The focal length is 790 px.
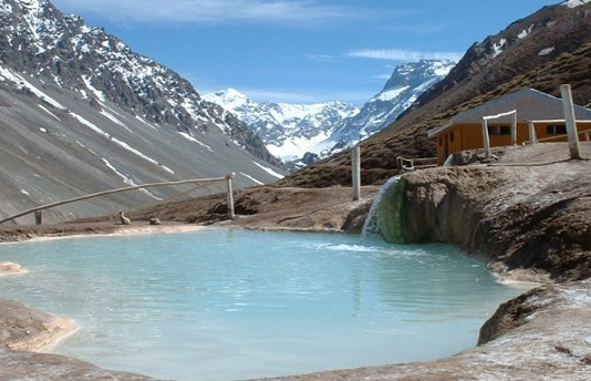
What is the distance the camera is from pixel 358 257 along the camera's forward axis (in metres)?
18.4

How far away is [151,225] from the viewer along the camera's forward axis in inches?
1179

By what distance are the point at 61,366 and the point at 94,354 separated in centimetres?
245

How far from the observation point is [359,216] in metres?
25.9

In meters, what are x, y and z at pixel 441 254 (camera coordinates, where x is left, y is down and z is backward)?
(-3.30, 1.44, -18.02)

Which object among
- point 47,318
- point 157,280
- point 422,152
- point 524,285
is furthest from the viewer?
point 422,152

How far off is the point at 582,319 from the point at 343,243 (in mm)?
15843

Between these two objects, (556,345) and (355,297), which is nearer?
(556,345)

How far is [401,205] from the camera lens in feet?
70.9

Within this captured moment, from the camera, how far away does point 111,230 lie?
28564 mm

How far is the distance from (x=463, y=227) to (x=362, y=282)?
18.4 feet

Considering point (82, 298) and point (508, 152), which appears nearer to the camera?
point (82, 298)

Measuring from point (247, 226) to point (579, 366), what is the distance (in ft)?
79.0

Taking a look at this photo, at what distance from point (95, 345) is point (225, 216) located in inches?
1016

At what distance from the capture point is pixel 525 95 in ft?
120

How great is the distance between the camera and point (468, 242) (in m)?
17.8

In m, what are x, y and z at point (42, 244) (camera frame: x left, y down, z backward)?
(8.13, 1.73, -25.44)

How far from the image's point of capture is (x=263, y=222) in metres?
29.4

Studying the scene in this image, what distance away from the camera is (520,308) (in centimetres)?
781

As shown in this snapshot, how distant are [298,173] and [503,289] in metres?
60.1

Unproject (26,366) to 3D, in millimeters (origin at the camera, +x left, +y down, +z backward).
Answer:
(2089, 1360, -6119)

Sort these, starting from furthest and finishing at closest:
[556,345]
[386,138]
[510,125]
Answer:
[386,138], [510,125], [556,345]
